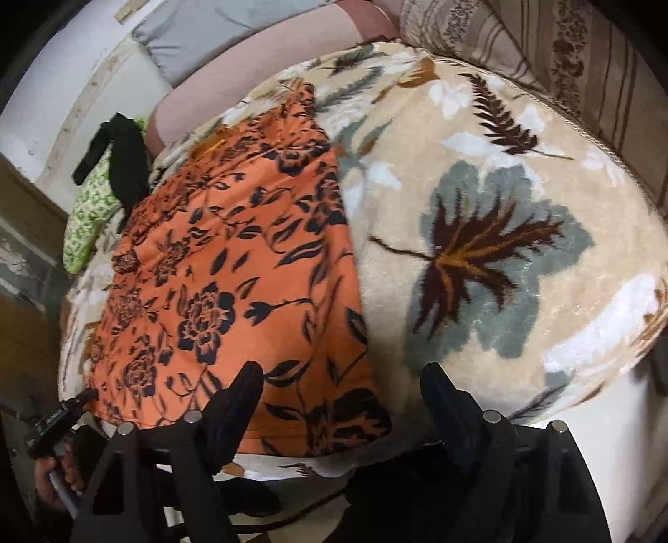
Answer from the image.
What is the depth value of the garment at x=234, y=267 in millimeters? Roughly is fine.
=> Estimated at 206 millimeters.
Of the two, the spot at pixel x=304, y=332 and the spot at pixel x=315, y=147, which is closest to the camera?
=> The nearer one is the spot at pixel x=304, y=332.
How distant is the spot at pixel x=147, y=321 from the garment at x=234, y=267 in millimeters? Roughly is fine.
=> Around 142 millimeters, point to point.
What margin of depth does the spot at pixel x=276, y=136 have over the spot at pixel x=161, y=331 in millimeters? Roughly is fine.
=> The spot at pixel x=276, y=136 is 87 millimeters farther back.
